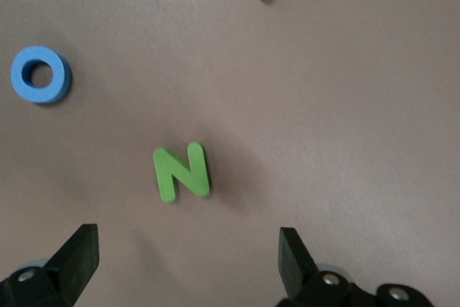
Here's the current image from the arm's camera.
<question>Please estimate how far the small green letter lies ahead of the gripper tips along its pointing axis.</question>
<answer>1.8 cm</answer>
<question>Calculate the tool-frame translation, excluding approach, that aligns the gripper with the small green letter.</question>
<answer>left: 1.1 cm, up: 3.5 cm</answer>
